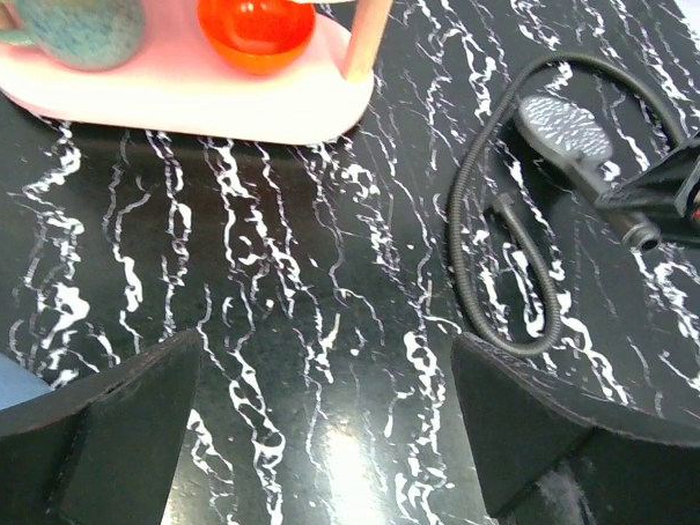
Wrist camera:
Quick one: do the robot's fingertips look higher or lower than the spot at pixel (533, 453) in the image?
In the image, the robot's fingertips appear higher than the spot at pixel (533, 453).
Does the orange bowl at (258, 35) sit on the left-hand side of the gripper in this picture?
Yes
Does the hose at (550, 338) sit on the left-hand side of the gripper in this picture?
No
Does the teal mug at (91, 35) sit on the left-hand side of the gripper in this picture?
Yes
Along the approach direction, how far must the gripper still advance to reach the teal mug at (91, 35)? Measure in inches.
13.3 inches.
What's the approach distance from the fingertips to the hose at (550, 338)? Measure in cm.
Around 16.5 centimeters forward.
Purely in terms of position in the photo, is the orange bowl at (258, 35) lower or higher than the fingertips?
In the photo, the orange bowl at (258, 35) appears higher than the fingertips.
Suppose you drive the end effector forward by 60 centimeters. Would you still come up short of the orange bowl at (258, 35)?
No
